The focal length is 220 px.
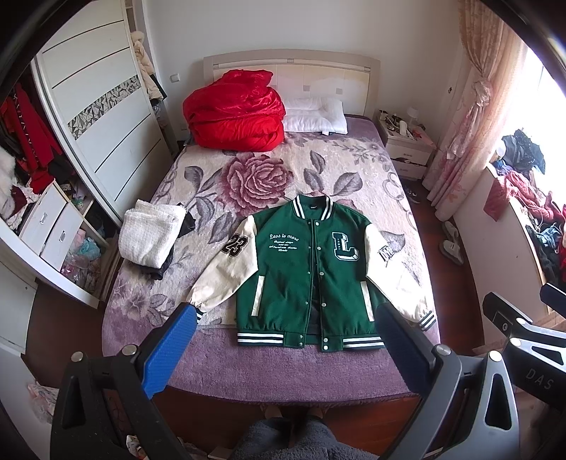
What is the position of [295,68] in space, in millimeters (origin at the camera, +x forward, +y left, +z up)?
(1258, -78, 1294)

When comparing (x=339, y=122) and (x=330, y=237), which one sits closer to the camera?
(x=330, y=237)

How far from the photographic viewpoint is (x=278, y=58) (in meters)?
1.200

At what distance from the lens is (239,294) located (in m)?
0.757

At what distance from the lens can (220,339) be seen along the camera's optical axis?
27.17 inches

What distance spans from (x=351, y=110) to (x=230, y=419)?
89.26 inches

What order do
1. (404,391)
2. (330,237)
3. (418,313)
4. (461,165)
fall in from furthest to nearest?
(461,165), (330,237), (418,313), (404,391)

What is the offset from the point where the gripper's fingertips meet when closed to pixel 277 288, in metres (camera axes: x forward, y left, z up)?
(0.652, 0.028, -0.141)

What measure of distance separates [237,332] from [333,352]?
0.338 metres

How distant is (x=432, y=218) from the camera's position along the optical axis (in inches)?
59.32

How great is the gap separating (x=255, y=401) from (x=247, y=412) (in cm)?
40.8

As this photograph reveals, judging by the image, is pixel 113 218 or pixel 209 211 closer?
pixel 209 211

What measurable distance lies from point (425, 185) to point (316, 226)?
4.758 ft

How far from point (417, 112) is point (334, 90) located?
2.508 ft

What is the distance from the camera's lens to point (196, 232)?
948mm

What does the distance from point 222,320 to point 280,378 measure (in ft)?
0.953

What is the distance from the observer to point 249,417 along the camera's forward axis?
2.651 ft

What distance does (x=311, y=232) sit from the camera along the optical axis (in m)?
0.920

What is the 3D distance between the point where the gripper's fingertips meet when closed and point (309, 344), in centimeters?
63.7

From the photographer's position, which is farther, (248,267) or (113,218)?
(113,218)

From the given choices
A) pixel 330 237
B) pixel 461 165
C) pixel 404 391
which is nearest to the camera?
pixel 404 391

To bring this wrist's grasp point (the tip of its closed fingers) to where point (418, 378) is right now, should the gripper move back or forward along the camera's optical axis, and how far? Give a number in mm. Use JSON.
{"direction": "back", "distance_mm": 65}

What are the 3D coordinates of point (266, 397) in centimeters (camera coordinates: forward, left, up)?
(58.1, 6.3, -51.8)

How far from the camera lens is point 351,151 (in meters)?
1.258

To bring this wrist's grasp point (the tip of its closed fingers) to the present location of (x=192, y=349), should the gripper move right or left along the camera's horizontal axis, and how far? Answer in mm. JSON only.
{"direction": "left", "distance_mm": 339}

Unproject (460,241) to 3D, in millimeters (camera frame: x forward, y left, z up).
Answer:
(1331, -1405, -10)

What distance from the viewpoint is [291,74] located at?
1.294 metres
